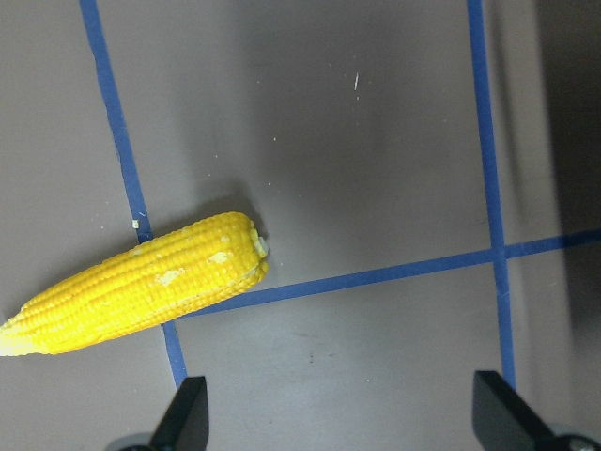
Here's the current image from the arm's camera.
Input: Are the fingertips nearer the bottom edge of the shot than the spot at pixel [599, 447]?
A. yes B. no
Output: B.
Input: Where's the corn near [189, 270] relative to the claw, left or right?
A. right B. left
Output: B.
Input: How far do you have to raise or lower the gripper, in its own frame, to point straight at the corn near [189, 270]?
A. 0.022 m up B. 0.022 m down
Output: A.
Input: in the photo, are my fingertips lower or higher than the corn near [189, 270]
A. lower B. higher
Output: A.
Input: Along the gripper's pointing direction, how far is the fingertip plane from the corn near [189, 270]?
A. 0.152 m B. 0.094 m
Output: B.
